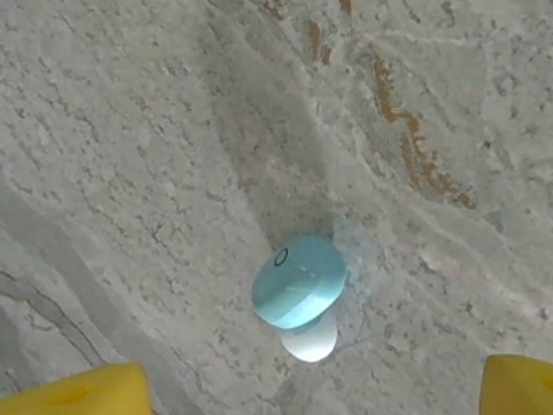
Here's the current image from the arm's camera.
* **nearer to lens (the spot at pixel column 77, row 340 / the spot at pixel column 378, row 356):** spot at pixel column 378, row 356
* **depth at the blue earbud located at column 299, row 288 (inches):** 5
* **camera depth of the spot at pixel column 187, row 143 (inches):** 6
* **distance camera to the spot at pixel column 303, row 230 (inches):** 5
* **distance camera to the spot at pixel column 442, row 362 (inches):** 5
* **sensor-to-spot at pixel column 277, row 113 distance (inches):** 5
